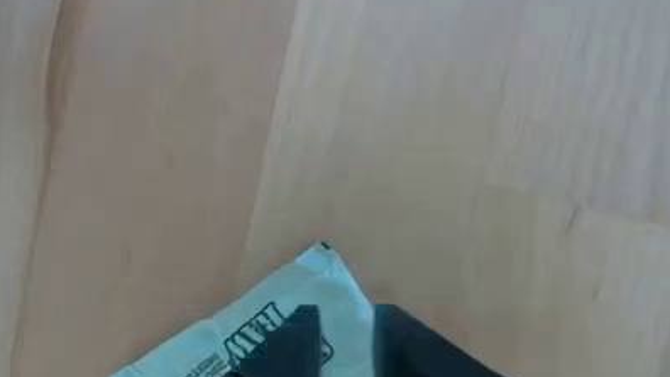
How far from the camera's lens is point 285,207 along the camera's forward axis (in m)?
0.12

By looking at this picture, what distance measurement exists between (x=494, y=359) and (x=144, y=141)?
0.298 ft

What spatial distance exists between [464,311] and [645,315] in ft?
0.13

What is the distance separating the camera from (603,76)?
122 millimetres

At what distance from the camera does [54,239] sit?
0.394 feet

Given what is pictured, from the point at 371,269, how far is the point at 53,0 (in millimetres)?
93

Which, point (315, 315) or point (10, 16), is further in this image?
point (10, 16)

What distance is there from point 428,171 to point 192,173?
0.05m

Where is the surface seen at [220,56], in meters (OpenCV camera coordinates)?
(-0.026, -0.029, 0.122)

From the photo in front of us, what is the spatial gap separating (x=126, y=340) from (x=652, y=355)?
4.56 inches

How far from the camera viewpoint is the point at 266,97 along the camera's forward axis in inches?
4.76

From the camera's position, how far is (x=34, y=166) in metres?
0.12

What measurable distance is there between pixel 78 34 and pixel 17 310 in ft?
0.21

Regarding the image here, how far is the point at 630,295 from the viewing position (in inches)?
4.71

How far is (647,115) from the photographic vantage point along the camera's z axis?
121mm

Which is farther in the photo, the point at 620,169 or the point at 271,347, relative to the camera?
the point at 620,169

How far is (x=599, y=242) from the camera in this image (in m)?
0.12

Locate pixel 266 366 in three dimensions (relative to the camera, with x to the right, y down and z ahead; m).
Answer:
(-0.010, 0.025, 0.075)

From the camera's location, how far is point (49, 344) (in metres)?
0.12

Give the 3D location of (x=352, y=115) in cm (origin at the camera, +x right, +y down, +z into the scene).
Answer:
(0.4, -1.5, 12.1)

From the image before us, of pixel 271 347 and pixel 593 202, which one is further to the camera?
pixel 593 202
